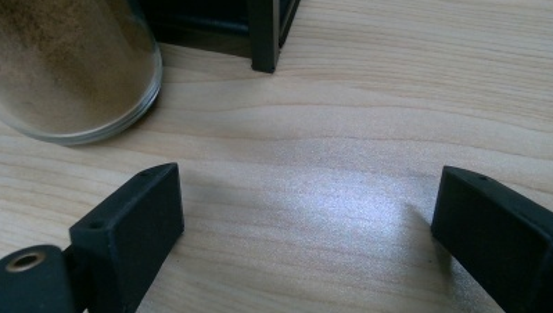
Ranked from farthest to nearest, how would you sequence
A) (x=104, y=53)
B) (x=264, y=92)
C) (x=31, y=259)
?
(x=264, y=92)
(x=104, y=53)
(x=31, y=259)

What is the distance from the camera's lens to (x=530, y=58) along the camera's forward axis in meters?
0.072

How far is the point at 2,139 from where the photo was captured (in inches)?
2.74

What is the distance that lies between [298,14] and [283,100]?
0.095ft

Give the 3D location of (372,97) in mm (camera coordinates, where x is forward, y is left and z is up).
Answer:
(69, -22, 14)

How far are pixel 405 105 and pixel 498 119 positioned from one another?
0.78 inches

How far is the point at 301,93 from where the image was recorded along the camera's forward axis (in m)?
0.071

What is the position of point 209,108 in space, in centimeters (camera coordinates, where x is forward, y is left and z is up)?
(7.0, 1.5, 1.1)

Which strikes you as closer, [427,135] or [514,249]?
[514,249]

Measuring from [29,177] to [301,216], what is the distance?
2.31 inches

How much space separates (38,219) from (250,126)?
0.047m

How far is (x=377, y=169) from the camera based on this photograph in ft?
0.201

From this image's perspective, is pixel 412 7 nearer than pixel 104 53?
No

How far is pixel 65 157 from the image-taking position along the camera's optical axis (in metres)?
0.067

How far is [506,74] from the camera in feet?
0.230

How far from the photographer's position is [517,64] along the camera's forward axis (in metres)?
0.071

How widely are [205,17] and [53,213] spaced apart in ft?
0.173

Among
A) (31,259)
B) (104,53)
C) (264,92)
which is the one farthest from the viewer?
(264,92)

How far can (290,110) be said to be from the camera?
0.226 feet

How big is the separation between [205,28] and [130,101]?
2.4cm

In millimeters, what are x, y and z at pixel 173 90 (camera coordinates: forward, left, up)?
(73, 25, 16)

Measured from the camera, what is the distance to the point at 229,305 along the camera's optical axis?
0.170 feet

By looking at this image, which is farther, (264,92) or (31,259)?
(264,92)
